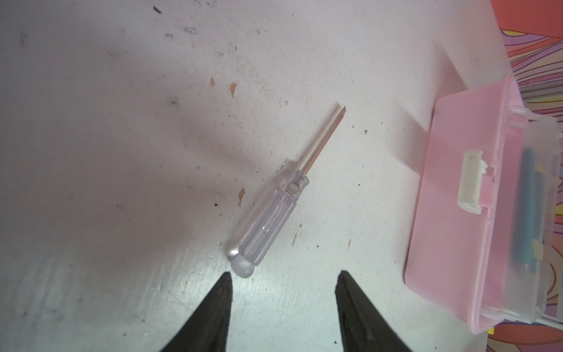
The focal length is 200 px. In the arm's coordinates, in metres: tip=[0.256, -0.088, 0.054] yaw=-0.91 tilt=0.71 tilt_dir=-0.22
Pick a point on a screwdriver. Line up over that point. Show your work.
Screwdriver: at (255, 246)
Going straight down, the gripper lands at: (243, 251)
Offset right in the picture: about 0.008 m
Offset up in the picture: about 0.002 m
Picture right, in the arm's axes = (cos(yaw), sin(yaw)) = (cos(-0.91), sin(-0.91)) = (0.614, -0.790)
Picture up, in the arm's axes = (-sin(yaw), cos(yaw)) = (0.790, 0.614)
Move = offset right * picture right + offset up * picture up = 0.008 * (0.614, -0.790) + 0.002 * (0.790, 0.614) = (0.006, -0.005) m
New position = tip + move = (0.256, -0.088) + (0.006, -0.005) = (0.262, -0.093) m
Distance to move = sqrt(0.006^2 + (-0.005)^2) = 0.008 m
Lined up before the move (within 0.02 m)? 0.008 < 0.02, so yes
